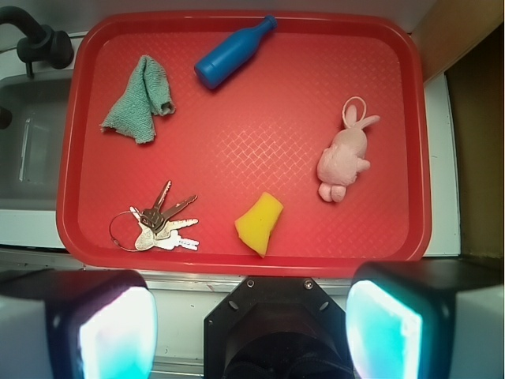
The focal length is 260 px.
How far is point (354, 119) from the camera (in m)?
0.301
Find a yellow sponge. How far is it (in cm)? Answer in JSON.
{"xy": [259, 223], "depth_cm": 28.4}
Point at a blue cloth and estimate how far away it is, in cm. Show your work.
Location: (140, 101)
Opposite edges: (127, 136), (164, 71)
Size in the image = √((164 - 127)² + (136 - 71)²) = 75 px
True size ≈ 9.1 cm
Distance from the camera = focal length × true size / size in the image = 260 × 9.1 / 75 = 31.5 cm
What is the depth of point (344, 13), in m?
0.307
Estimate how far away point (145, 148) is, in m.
0.313
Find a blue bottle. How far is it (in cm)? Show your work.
Location: (229, 54)
Opposite edges: (200, 80), (274, 18)
Size in the image = √((274 - 200)² + (80 - 18)²) = 97 px
True size ≈ 11.8 cm
Distance from the camera = focal length × true size / size in the image = 260 × 11.8 / 97 = 31.6 cm
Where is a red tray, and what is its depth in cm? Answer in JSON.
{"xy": [410, 142], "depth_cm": 30.3}
